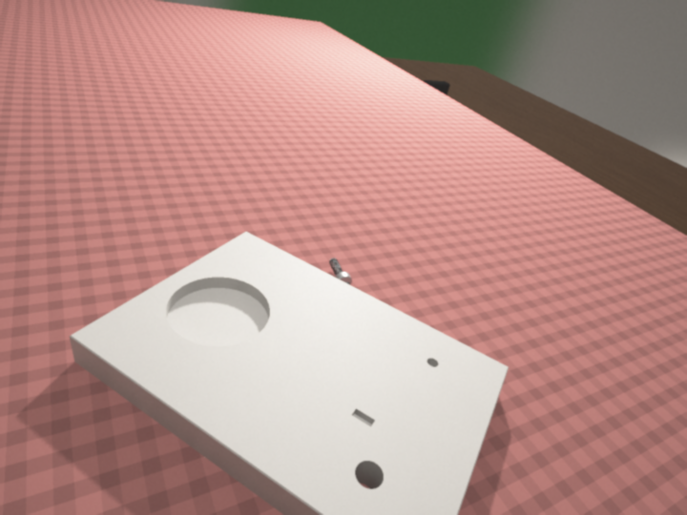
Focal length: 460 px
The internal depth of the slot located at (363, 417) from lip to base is 0.4 centimeters.
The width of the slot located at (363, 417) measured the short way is 0.4 centimeters.
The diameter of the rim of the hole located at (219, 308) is 5.1 centimeters.
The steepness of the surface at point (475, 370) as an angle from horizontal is 0 deg.
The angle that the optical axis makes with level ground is 35 deg.
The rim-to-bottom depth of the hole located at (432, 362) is 0.5 centimeters.
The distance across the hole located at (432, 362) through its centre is 0.6 centimeters.
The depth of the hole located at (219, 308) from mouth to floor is 0.8 centimeters.
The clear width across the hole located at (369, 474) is 1.1 centimeters.
